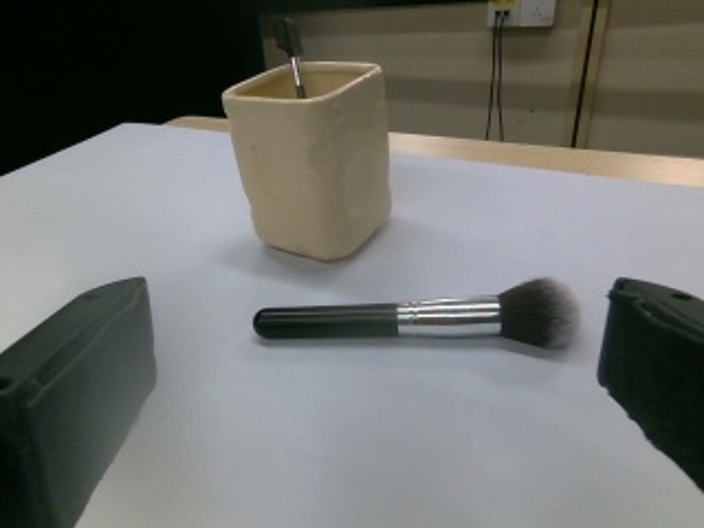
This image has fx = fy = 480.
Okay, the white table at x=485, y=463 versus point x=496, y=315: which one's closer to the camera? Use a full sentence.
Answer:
For the white table at x=485, y=463 versus point x=496, y=315, closer to the camera is the white table at x=485, y=463.
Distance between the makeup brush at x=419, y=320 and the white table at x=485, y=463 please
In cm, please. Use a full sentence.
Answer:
The segment joining the makeup brush at x=419, y=320 and the white table at x=485, y=463 has a length of 7.5 cm.
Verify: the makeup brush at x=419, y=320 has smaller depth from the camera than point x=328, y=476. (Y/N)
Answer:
N.
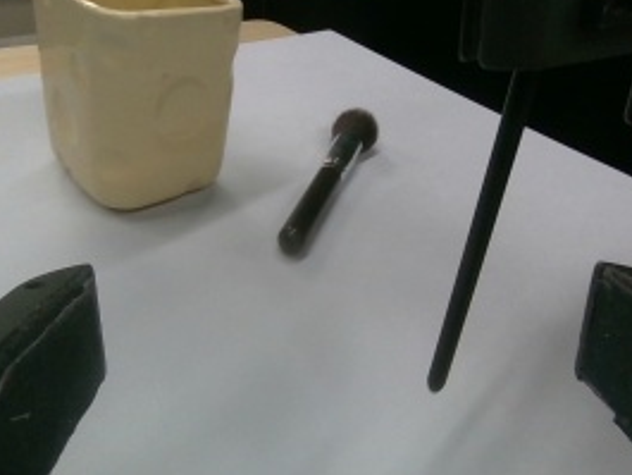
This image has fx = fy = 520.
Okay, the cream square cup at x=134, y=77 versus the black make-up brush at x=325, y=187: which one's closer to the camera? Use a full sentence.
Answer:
For the cream square cup at x=134, y=77 versus the black make-up brush at x=325, y=187, closer to the camera is the cream square cup.
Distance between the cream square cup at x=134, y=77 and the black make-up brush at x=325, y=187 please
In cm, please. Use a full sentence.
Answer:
The segment joining the cream square cup at x=134, y=77 and the black make-up brush at x=325, y=187 has a length of 13.2 cm.
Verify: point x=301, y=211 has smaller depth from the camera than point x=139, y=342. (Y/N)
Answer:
N.
